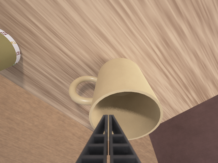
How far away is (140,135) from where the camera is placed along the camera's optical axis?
147mm

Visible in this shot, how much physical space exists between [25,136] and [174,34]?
8.308 feet

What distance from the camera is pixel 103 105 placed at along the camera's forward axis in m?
0.191

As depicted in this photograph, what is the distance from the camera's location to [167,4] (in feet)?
0.505

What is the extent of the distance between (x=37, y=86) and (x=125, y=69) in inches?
7.79

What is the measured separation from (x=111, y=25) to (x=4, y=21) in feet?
0.556

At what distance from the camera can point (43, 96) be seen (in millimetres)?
244

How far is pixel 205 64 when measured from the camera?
0.652ft

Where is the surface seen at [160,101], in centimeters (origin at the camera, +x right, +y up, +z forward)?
(11.9, -4.7, 24.6)

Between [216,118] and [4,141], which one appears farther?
[4,141]

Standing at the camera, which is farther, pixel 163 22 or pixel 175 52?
pixel 175 52

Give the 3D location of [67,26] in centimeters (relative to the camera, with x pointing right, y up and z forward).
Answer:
(-6.7, 8.8, 17.0)

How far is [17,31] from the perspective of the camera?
17.5 cm

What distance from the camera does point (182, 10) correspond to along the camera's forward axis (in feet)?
0.515

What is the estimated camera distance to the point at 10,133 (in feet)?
5.964

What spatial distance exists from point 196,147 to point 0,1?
0.715 metres

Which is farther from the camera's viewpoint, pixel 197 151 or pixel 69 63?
pixel 197 151
